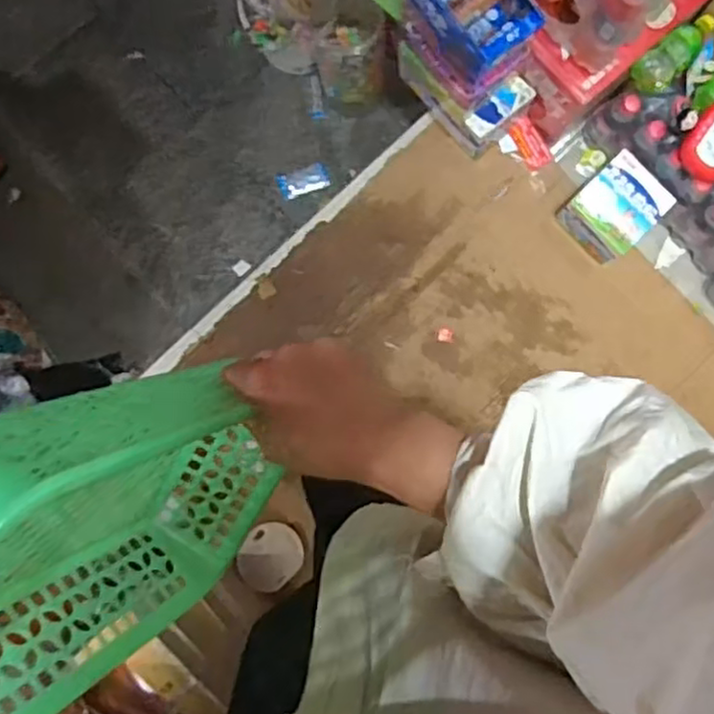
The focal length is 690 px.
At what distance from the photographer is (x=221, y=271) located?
1382 mm

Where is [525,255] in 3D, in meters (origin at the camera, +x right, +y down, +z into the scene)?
(0.306, -0.182, 1.204)

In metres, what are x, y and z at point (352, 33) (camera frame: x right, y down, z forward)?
(-0.001, -0.595, 1.267)

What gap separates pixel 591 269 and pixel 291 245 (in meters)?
0.53

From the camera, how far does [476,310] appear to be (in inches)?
47.49

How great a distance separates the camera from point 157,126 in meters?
1.35

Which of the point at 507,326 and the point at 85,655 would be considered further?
the point at 507,326

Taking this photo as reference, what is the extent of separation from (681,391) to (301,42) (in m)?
0.91

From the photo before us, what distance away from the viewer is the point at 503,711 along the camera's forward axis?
1.026ft

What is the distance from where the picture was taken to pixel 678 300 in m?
1.19

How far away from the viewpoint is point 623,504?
12.08 inches

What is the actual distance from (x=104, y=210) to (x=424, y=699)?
3.986 ft

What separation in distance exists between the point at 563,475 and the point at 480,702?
114 mm

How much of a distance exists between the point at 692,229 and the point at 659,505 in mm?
971

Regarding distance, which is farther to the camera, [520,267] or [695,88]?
[520,267]

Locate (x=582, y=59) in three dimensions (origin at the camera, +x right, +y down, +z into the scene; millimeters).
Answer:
(349, -456, 1023)

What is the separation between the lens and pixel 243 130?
1409 millimetres

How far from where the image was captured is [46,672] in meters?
0.45

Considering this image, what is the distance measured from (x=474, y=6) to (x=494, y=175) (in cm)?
32.9

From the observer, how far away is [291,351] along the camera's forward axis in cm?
41.9

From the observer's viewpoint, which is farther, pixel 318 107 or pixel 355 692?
pixel 318 107

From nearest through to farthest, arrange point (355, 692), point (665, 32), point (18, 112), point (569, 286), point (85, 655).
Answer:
point (355, 692), point (85, 655), point (665, 32), point (569, 286), point (18, 112)

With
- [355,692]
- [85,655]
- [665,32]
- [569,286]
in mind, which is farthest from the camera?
[569,286]
